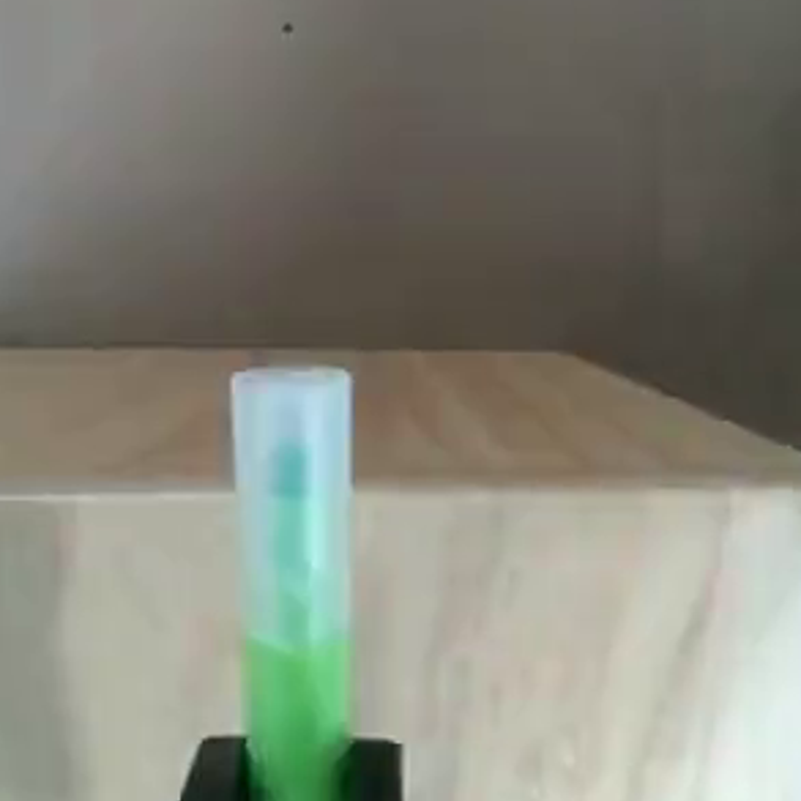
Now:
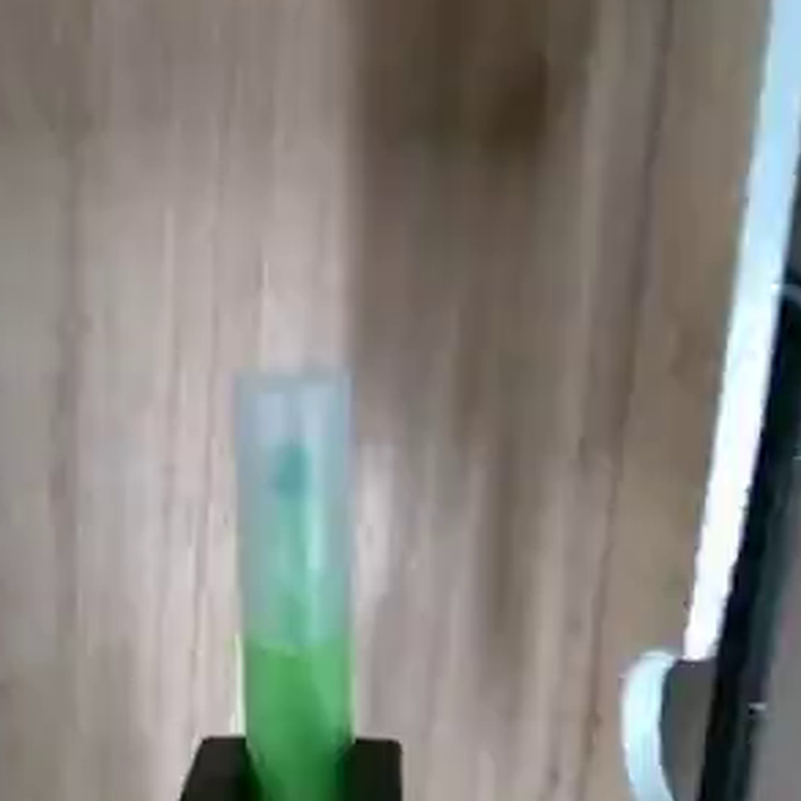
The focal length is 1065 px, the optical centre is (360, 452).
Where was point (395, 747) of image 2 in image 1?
on the gripper
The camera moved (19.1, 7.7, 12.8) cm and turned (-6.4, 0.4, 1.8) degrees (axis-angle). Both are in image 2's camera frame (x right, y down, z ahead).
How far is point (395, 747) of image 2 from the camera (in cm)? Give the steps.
Match in image 1: it moves with the camera, so can't triangulate
Depth by eye ≈ 14.7 cm
